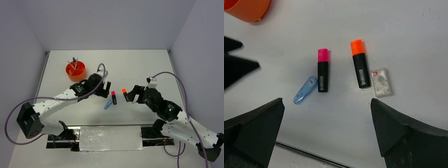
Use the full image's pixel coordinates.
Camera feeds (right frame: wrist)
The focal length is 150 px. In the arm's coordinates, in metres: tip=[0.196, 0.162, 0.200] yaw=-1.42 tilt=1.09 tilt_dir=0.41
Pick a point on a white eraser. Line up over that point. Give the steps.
White eraser: pixel (381, 82)
Spot straight below the gripper: (370, 105)
Offset right in the picture: about 0.026 m
Offset up in the picture: about 0.044 m
Picture right, in the arm's axes = (cos(yaw), sin(yaw)) = (cos(-1.42), sin(-1.42)) = (0.150, -0.989)
Picture up, in the arm's axes = (-sin(yaw), cos(yaw)) = (0.989, 0.150)
Move = offset right * picture right + offset up * picture up = 0.026 * (0.150, -0.989) + 0.044 * (0.989, 0.150) = (0.047, -0.019) m
Target = tip + move = (0.196, 0.162) + (0.047, -0.019) = (0.243, 0.143) m
Length of the move = sqrt(0.047^2 + (-0.019)^2) = 0.051 m
Lined up before moving (within 0.02 m)? 0.051 >= 0.02, so no
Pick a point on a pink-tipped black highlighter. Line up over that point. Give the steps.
Pink-tipped black highlighter: pixel (323, 70)
Spot straight below the gripper: (370, 105)
Offset right in the picture: about -0.104 m
Offset up in the picture: about 0.081 m
Picture right, in the arm's axes = (cos(yaw), sin(yaw)) = (cos(-1.42), sin(-1.42)) = (0.150, -0.989)
Picture up, in the arm's axes = (-sin(yaw), cos(yaw)) = (0.989, 0.150)
Move = offset right * picture right + offset up * picture up = -0.104 * (0.150, -0.989) + 0.081 * (0.989, 0.150) = (0.065, 0.115) m
Target = tip + move = (0.196, 0.162) + (0.065, 0.115) = (0.261, 0.277) m
Length of the move = sqrt(0.065^2 + 0.115^2) = 0.132 m
Lined up before moving (within 0.02 m)? 0.132 >= 0.02, so no
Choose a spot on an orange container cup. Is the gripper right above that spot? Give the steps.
Orange container cup: pixel (244, 4)
Spot straight below the gripper: (370, 105)
Offset right in the picture: about -0.320 m
Offset up in the picture: about 0.277 m
Picture right, in the arm's axes = (cos(yaw), sin(yaw)) = (cos(-1.42), sin(-1.42)) = (0.150, -0.989)
Picture up, in the arm's axes = (-sin(yaw), cos(yaw)) = (0.989, 0.150)
Move = offset right * picture right + offset up * picture up = -0.320 * (0.150, -0.989) + 0.277 * (0.989, 0.150) = (0.226, 0.358) m
Target = tip + move = (0.196, 0.162) + (0.226, 0.358) = (0.422, 0.520) m
Length of the move = sqrt(0.226^2 + 0.358^2) = 0.423 m
Lined up (within 0.02 m)? 0.423 >= 0.02, so no
